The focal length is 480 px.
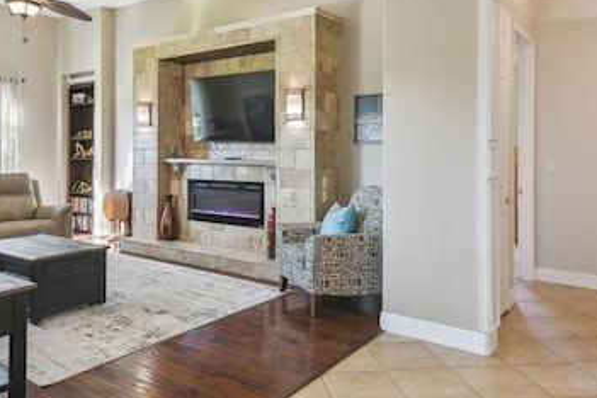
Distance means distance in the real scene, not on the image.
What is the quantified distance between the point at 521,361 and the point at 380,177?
7.22 ft

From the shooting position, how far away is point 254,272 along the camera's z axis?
17.0 feet

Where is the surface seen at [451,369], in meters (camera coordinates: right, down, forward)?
(0.92, 1.02, 3.09)

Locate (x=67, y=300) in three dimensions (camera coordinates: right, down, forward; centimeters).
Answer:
(-185, 79, 389)

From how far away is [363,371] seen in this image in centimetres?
307

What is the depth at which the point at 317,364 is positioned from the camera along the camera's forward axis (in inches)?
124

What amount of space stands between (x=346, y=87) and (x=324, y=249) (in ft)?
6.68

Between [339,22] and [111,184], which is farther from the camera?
[111,184]

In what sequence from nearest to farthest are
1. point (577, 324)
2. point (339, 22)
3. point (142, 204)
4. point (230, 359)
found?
1. point (230, 359)
2. point (577, 324)
3. point (339, 22)
4. point (142, 204)

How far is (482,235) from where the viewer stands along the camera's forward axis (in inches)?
127

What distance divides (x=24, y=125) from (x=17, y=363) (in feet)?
19.6

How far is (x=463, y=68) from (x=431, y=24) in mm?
397

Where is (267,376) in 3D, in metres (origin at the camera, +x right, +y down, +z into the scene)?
(-0.19, 1.04, 2.98)

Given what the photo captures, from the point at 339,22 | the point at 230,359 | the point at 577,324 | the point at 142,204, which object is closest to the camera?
the point at 230,359

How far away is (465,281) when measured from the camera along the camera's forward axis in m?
3.32

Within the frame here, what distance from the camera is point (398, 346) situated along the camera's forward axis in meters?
3.44

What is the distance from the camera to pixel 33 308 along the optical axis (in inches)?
145

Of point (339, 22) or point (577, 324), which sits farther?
point (339, 22)

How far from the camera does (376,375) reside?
119 inches

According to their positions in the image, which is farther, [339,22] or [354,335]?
[339,22]

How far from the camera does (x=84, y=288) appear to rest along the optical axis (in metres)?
4.00

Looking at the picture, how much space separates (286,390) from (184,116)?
4551mm

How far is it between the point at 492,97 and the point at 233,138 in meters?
3.35
